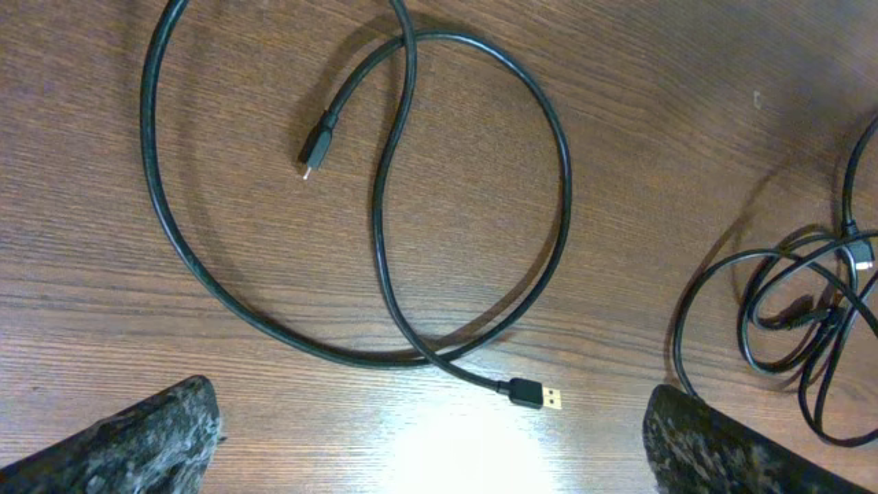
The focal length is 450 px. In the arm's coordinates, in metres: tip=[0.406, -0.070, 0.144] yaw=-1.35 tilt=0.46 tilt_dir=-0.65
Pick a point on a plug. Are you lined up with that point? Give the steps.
Plug: pixel (318, 142)
Where the gripper would land: (335, 265)
Offset right in the picture ≈ -0.007 m
Offset up in the picture ≈ 0.064 m
Picture right, in the arm's axes = (cos(yaw), sin(yaw)) = (cos(-1.35), sin(-1.35)) = (0.219, -0.976)
Picture up, in the arm's axes = (-sin(yaw), cos(yaw)) = (0.976, 0.219)
Move = offset right × picture right + offset up × picture up = -0.007 × (0.219, -0.976) + 0.064 × (0.976, 0.219) = (0.061, 0.021) m
Target = tip + move = (0.406, -0.070) + (0.061, 0.021) = (0.467, -0.049) m
Length of the move = √(0.061² + 0.021²) = 0.065 m
Lined up (within 0.02 m)? 0.065 ≥ 0.02, so no
